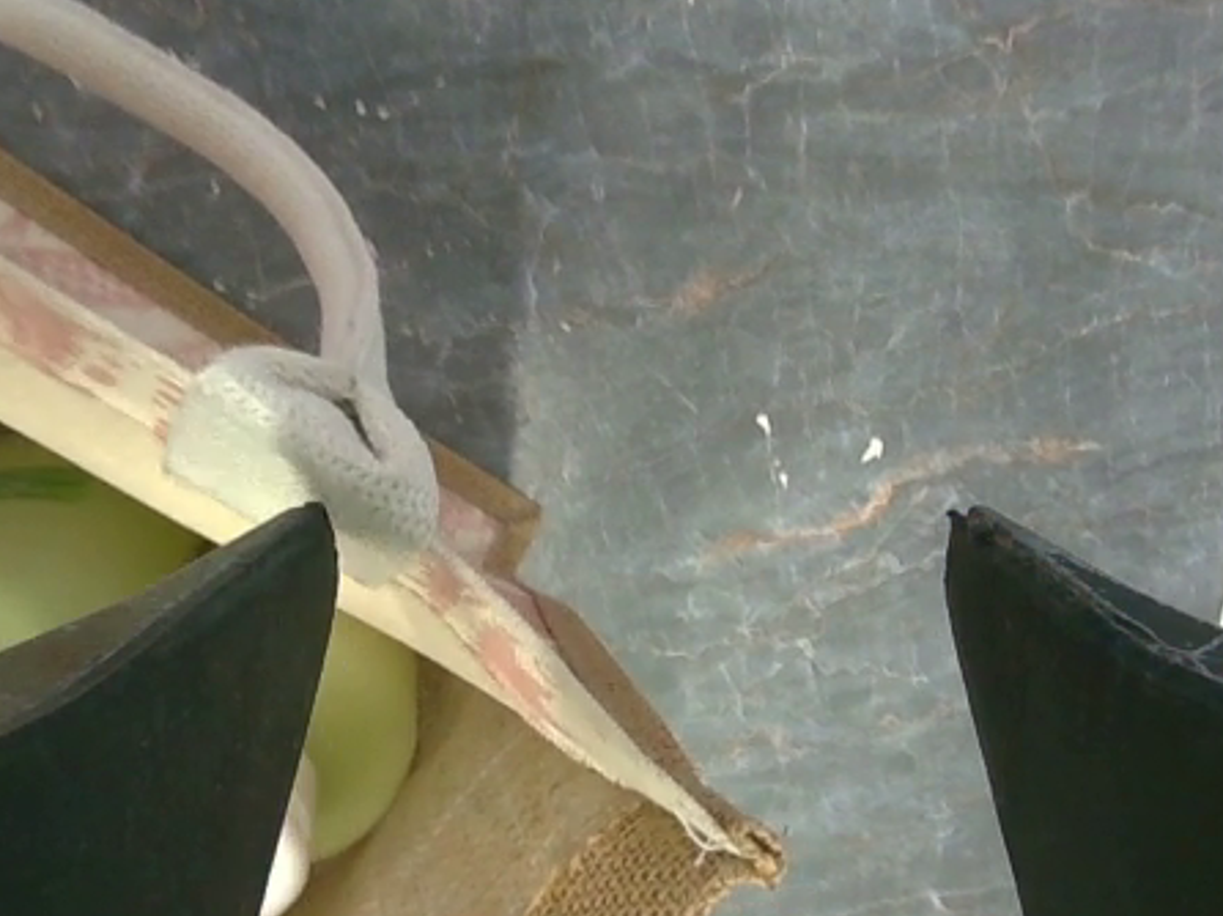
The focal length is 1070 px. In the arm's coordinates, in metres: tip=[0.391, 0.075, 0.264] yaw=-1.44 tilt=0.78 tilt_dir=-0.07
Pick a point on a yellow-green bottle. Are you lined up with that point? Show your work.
Yellow-green bottle: pixel (6, 544)
Spot straight below the gripper: (507, 384)
Offset right in the image: about -0.127 m
Offset up in the image: about -0.025 m
Image right, in the arm's axes = (cos(yaw), sin(yaw)) = (cos(-1.44), sin(-1.44)) = (0.130, -0.991)
Image up, in the arm's axes = (-sin(yaw), cos(yaw)) = (0.991, 0.130)
Move = offset right * image right + offset up * image up = -0.127 * (0.130, -0.991) + (-0.025) * (0.991, 0.130) = (-0.041, 0.123) m
Target = tip + move = (0.391, 0.075) + (-0.041, 0.123) = (0.350, 0.198) m
Length of the move = sqrt((-0.041)^2 + 0.123^2) = 0.130 m
Lined up (within 0.02 m)? 0.130 >= 0.02, so no
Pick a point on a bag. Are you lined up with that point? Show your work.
Bag: pixel (555, 851)
Spot straight below the gripper: (507, 384)
Offset right in the image: about -0.007 m (measured in the arm's xy plane; from this camera angle, the point appears right of the landing spot)
Offset up in the image: about -0.067 m
Image right, in the arm's axes = (cos(yaw), sin(yaw)) = (cos(-1.44), sin(-1.44)) = (0.130, -0.991)
Image up, in the arm's axes = (-sin(yaw), cos(yaw)) = (0.991, 0.130)
Move = offset right * image right + offset up * image up = -0.007 * (0.130, -0.991) + (-0.067) * (0.991, 0.130) = (-0.067, -0.002) m
Target = tip + move = (0.391, 0.075) + (-0.067, -0.002) = (0.324, 0.073) m
Length of the move = sqrt((-0.067)^2 + (-0.002)^2) = 0.067 m
Lined up (within 0.02 m)? 0.067 >= 0.02, so no
